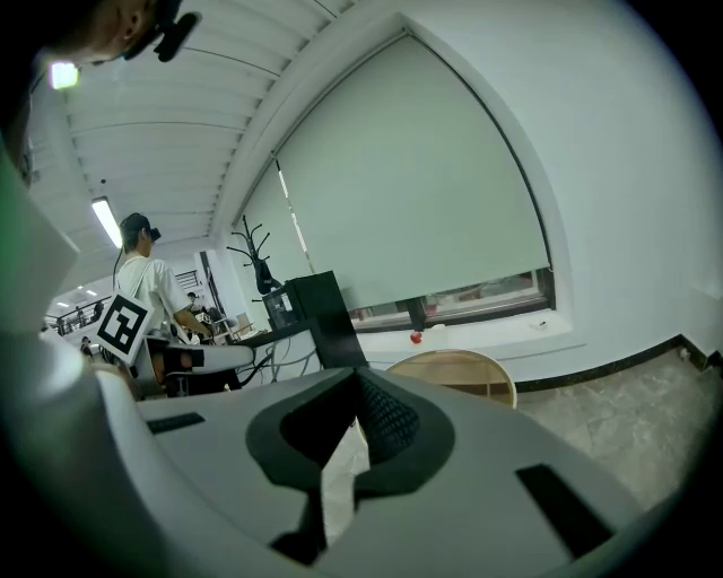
By my estimate, the spot at pixel <243, 229> is 8 feet from the camera.
By my estimate, the spot at pixel <208, 252> is 11 feet from the camera.
By my estimate, the spot at pixel <234, 244> is 9 feet from the camera.
By my estimate, the spot at pixel <290, 273> is 6 feet from the camera.
By my estimate, the spot at pixel <272, 304> is 3 feet from the camera.
